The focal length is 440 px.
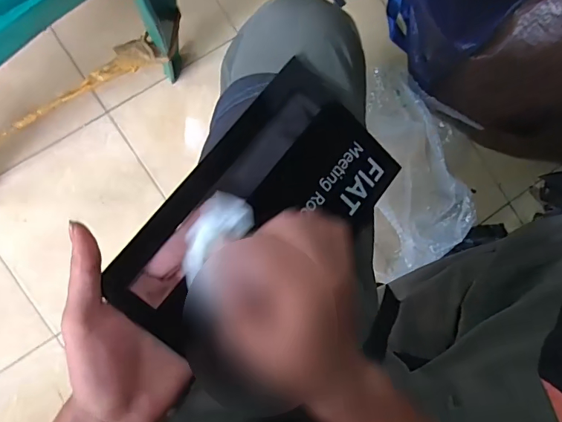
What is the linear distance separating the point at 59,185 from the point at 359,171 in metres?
0.64

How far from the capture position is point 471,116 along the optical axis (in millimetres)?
854

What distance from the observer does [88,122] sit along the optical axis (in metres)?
0.81

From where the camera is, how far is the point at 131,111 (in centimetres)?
83.3

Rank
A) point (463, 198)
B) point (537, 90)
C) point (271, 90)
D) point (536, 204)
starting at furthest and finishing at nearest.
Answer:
point (536, 204) > point (463, 198) > point (537, 90) > point (271, 90)

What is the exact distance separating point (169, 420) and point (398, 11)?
2.845 feet

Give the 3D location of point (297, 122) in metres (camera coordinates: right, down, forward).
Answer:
(0.013, -0.069, 0.345)

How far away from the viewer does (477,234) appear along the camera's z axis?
867 millimetres

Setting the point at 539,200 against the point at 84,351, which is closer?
the point at 84,351

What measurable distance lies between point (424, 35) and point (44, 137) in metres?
0.73

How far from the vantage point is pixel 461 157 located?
913 millimetres

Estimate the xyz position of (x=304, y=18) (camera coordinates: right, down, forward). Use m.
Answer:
(0.019, -0.154, 0.354)

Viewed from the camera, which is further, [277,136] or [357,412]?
[277,136]

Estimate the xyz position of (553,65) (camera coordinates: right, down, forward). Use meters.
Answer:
(0.428, -0.228, 0.695)

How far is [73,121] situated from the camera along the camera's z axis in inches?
31.61

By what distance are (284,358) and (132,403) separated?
10.5cm

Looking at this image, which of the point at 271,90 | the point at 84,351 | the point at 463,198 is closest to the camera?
the point at 84,351

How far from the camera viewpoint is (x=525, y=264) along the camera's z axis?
0.45m

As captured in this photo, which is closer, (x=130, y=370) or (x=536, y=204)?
(x=130, y=370)

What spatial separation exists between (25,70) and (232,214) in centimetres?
69.8

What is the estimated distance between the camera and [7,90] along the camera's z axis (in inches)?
31.42

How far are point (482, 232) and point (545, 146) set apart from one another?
24.1 centimetres

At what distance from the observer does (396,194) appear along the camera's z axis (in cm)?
86.9
